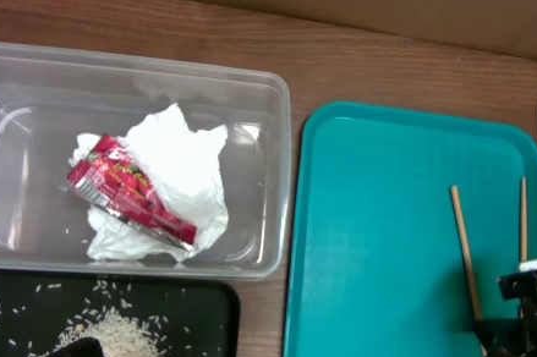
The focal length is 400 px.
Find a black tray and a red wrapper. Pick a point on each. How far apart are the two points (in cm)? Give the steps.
Black tray: pixel (199, 303), depth ~ 42.3 cm
Red wrapper: pixel (107, 177), depth ~ 37.7 cm
Difference across the image ~ 15.1 cm
Depth difference = 42.3 - 37.7 = 4.6 cm
Total distance = sqrt(difference across the image**2 + depth difference**2) = sqrt(15.1**2 + 4.6**2) = 15.8 cm
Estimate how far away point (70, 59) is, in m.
0.342
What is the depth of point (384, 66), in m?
0.496
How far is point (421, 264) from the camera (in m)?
0.467
